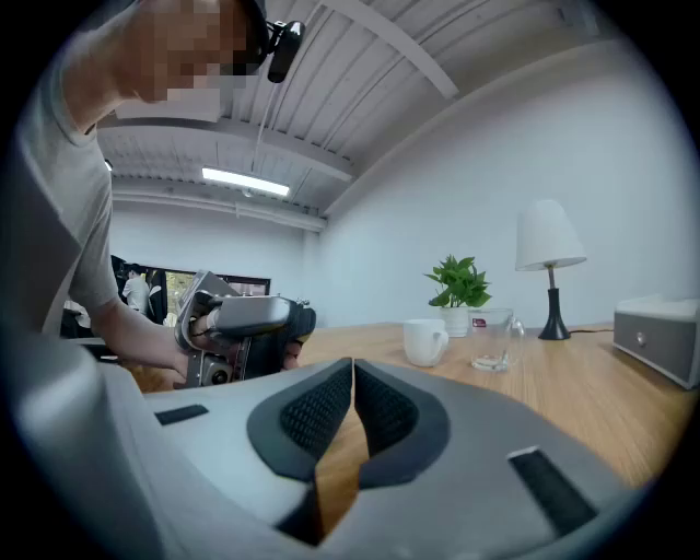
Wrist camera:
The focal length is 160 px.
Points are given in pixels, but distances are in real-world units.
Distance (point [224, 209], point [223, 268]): 3.7 feet
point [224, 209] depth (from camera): 8.2 feet
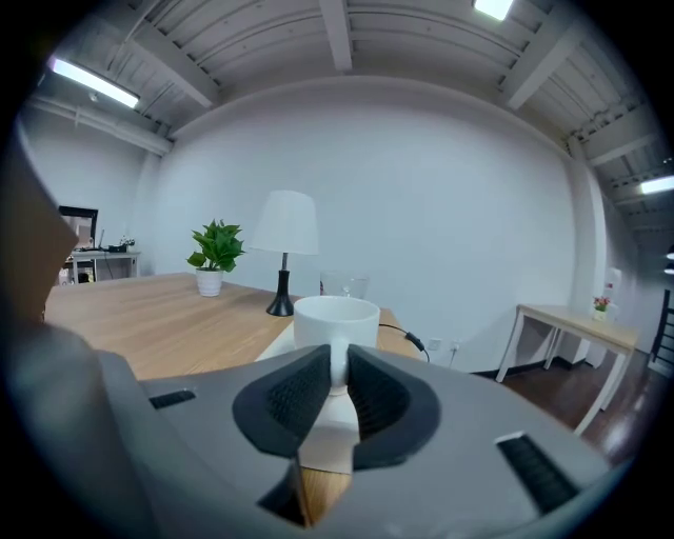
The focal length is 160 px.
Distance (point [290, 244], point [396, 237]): 2.7 feet
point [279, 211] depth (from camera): 1.3 feet
